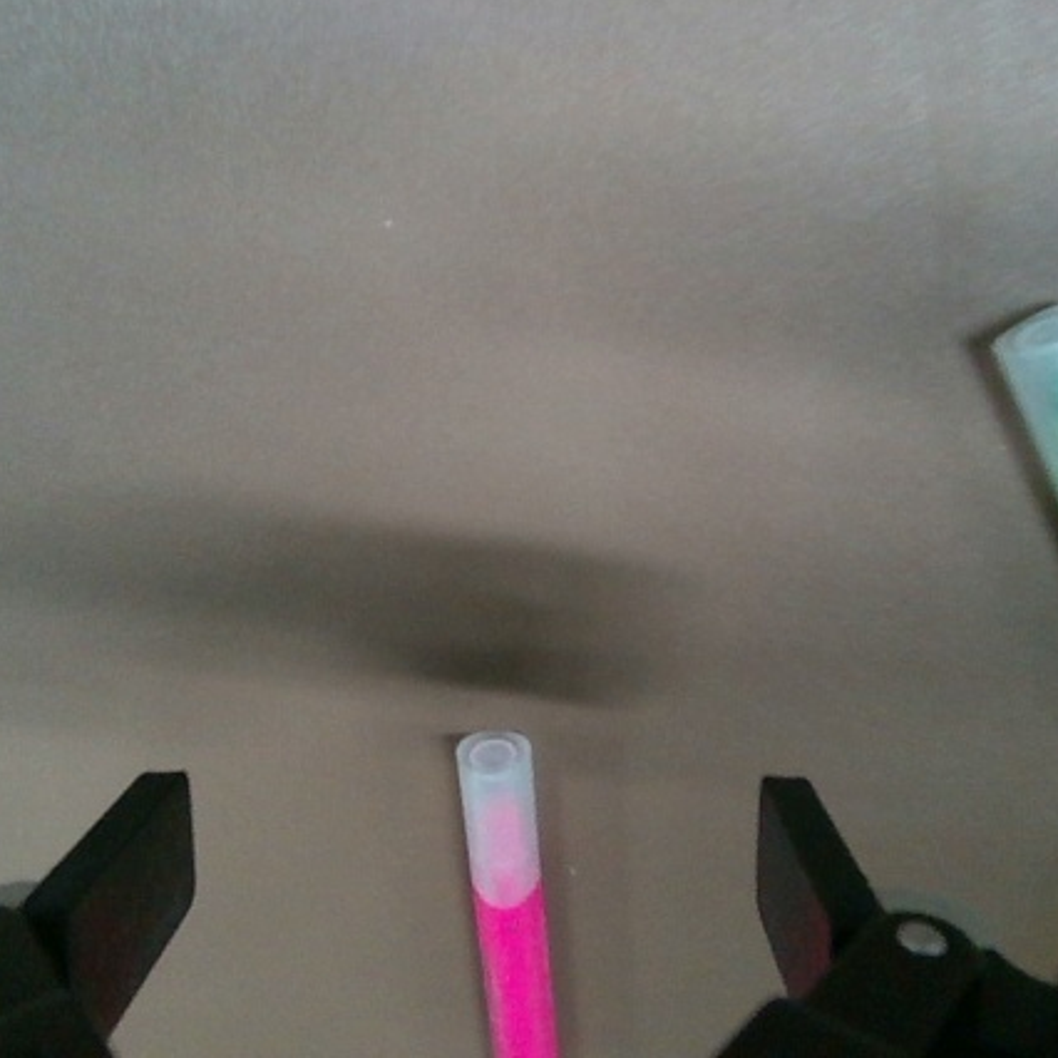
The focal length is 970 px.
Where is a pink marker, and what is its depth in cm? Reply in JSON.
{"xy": [492, 758], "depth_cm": 20.1}
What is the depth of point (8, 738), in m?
0.208
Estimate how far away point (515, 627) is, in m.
0.192
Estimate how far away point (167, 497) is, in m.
0.184
